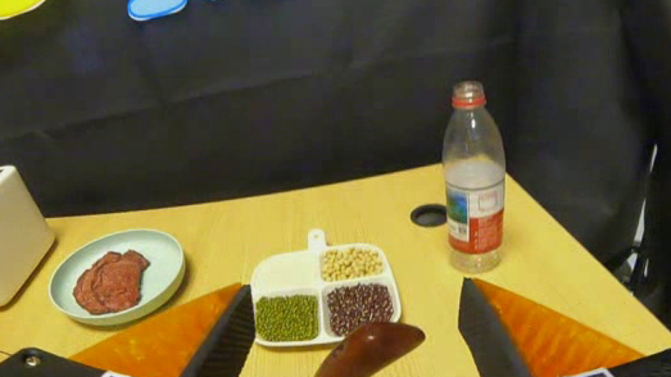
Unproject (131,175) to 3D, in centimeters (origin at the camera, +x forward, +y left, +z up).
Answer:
(76.0, 41.1, 1.5)

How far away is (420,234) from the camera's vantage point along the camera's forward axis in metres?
0.510

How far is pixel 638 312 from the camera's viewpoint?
301 mm

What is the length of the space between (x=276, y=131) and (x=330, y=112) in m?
0.106

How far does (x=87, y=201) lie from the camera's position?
0.781 meters

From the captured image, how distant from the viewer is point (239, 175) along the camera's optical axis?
773mm

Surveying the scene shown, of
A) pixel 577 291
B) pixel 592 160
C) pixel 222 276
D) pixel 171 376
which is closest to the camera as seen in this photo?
pixel 171 376

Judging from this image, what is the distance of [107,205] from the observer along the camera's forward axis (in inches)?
30.98

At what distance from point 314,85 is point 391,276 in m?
0.420

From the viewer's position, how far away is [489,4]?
2.052 ft

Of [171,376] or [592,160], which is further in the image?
[592,160]

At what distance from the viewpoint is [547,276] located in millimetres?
388

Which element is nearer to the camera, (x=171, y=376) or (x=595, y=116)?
(x=171, y=376)

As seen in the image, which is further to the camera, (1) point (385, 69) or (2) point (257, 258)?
(1) point (385, 69)

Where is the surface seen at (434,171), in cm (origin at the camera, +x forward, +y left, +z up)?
(65.1, -15.9, 2.9)

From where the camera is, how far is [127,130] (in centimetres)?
71.8

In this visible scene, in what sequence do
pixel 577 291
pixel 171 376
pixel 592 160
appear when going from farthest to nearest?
pixel 592 160
pixel 577 291
pixel 171 376

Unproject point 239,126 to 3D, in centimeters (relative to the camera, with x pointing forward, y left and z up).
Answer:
(72.8, 17.6, 12.4)

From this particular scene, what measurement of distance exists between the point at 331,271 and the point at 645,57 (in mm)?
624

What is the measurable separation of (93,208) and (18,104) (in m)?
0.303

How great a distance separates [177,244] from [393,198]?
31.5 cm

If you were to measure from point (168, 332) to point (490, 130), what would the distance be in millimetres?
326

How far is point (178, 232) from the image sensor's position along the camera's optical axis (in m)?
0.615
